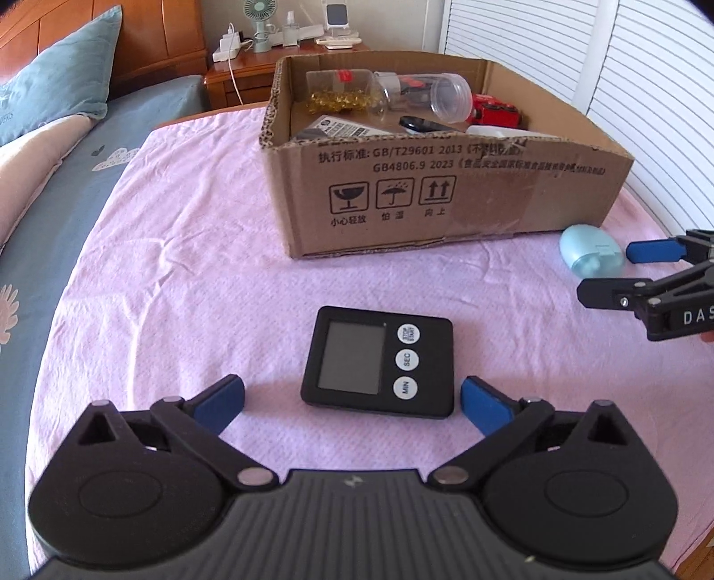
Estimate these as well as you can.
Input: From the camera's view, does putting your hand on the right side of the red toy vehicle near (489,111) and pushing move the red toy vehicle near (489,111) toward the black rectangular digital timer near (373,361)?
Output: Yes.
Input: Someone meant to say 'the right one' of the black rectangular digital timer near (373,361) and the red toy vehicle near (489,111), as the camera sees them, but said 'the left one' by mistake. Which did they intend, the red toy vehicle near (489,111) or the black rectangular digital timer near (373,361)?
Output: The red toy vehicle.
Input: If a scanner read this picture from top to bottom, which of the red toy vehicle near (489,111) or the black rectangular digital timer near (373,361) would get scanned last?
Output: The black rectangular digital timer.
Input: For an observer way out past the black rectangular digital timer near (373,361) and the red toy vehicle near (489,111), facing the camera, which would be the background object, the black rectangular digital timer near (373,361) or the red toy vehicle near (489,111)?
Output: The black rectangular digital timer.
